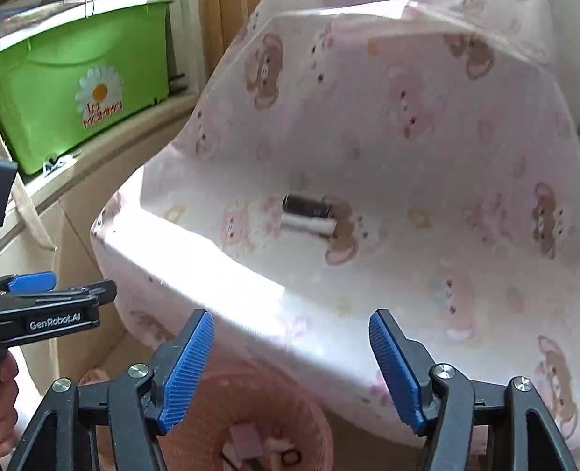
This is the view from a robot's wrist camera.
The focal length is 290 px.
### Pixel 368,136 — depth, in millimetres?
Close to 293 millimetres.

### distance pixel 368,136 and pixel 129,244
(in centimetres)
My estimate is 28.0 centimetres.

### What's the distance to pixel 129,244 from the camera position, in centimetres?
26.7 centimetres.

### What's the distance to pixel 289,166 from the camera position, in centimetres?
Roughly 34.8 centimetres.

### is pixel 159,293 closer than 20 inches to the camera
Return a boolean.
True

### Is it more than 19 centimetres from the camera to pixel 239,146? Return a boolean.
True

